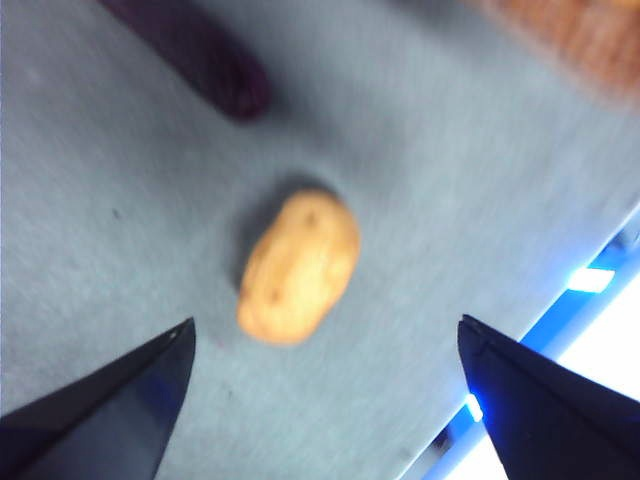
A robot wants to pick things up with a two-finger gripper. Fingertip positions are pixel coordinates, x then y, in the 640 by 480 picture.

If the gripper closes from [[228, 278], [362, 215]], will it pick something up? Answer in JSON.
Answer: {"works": true}

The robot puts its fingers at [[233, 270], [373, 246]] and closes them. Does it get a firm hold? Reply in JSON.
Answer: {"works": true}

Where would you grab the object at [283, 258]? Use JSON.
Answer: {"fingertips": [[241, 241], [361, 293]]}

